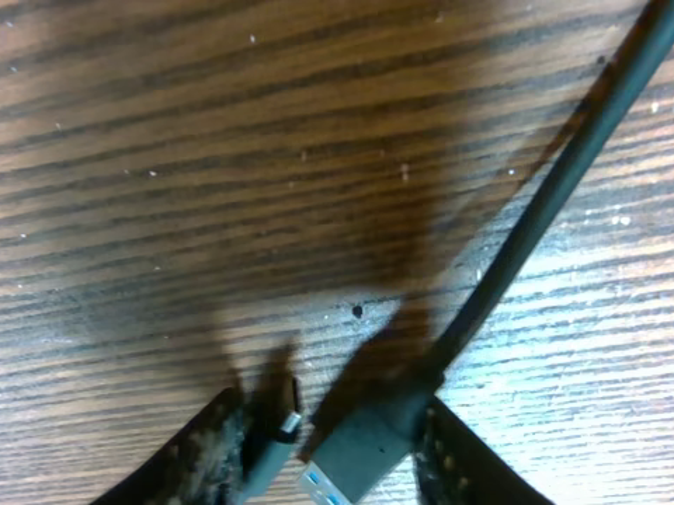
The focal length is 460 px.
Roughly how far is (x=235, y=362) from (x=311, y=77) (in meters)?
0.06

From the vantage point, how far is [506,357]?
0.09 meters

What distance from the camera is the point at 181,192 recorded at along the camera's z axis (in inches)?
2.83

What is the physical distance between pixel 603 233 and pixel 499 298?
0.063 feet

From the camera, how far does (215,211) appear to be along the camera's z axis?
73mm

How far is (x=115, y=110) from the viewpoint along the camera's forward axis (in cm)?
6.5

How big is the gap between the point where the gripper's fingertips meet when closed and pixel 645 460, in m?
0.07

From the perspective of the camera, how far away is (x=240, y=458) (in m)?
0.09

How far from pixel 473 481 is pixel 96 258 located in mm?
70

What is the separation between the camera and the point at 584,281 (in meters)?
0.08

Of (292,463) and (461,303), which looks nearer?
(461,303)

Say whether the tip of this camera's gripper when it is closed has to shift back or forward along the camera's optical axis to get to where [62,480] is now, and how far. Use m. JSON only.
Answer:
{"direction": "forward", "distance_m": 0.020}

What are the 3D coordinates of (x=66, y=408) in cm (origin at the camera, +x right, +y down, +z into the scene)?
(-6.0, 3.5, 10.0)

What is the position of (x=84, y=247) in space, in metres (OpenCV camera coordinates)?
(-0.044, -0.001, 0.078)

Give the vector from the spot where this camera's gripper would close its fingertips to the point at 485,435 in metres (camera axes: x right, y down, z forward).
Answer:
(0.034, 0.006, 0.003)

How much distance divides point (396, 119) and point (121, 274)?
0.05 metres

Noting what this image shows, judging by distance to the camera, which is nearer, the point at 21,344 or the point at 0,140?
the point at 0,140

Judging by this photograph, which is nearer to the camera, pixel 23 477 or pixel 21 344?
pixel 21 344

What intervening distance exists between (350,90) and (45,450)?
0.11 m

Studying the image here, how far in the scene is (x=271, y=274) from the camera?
0.259 feet

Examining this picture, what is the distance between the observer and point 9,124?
0.221 ft

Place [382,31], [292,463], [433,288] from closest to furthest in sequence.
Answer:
[382,31] < [433,288] < [292,463]

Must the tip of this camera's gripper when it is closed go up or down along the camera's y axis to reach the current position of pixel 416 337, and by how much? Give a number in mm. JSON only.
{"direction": "up", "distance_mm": 18}

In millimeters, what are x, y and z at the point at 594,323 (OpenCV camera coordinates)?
(46, 13, 82)

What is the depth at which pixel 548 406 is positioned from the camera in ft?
0.30

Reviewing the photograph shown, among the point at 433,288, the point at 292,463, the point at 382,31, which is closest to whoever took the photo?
the point at 382,31

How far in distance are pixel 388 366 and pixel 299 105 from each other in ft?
0.17
